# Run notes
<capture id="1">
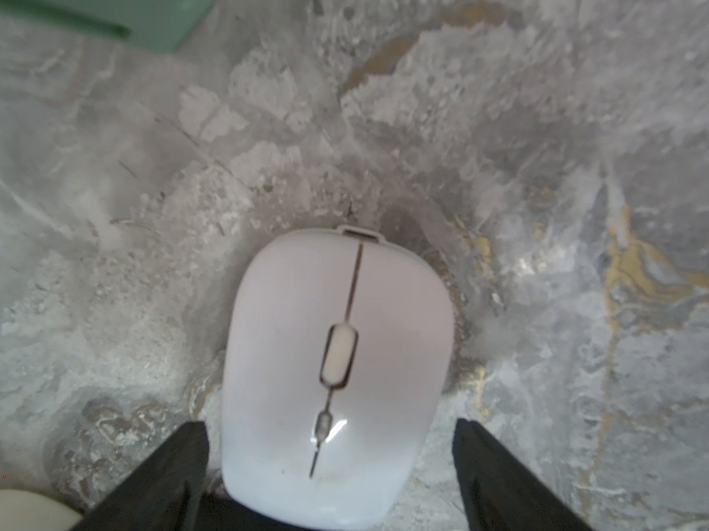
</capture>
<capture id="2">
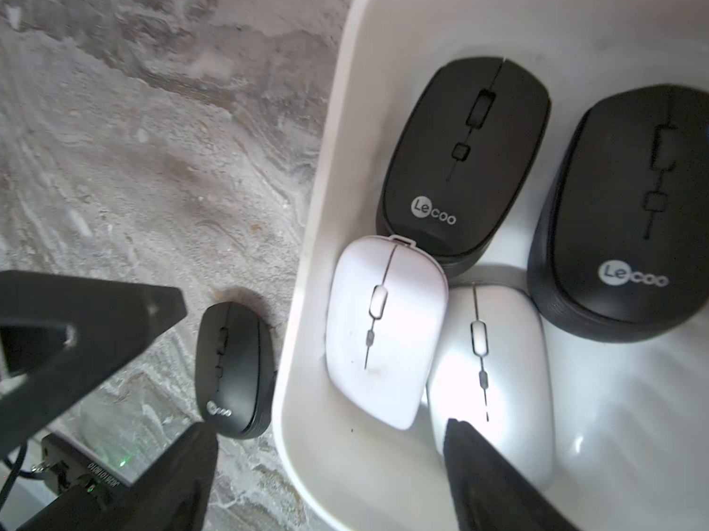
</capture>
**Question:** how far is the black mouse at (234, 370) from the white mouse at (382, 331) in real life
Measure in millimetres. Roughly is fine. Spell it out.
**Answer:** one hundred seventeen millimetres

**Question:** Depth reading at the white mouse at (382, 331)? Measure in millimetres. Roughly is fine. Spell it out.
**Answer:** one hundred fifty-four millimetres

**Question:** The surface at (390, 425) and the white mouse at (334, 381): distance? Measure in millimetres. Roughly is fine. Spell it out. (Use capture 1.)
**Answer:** nineteen millimetres

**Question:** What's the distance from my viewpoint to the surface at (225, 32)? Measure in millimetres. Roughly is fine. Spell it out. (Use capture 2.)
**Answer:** two hundred millimetres

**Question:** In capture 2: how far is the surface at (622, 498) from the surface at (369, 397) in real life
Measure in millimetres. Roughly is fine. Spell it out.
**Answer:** one hundred sixteen millimetres

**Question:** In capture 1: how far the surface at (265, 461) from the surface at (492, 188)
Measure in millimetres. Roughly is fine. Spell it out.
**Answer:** ninety-three millimetres

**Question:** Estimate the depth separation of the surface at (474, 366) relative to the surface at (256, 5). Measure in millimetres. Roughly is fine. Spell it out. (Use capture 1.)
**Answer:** thirty-eight millimetres

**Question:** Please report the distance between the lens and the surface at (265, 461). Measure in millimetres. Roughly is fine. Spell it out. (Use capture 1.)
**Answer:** ninety-one millimetres

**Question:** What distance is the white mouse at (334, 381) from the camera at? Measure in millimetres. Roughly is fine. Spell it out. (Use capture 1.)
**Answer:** seventy-seven millimetres

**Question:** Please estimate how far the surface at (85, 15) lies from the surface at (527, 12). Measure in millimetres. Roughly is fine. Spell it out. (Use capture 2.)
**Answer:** three hundred seventeen millimetres

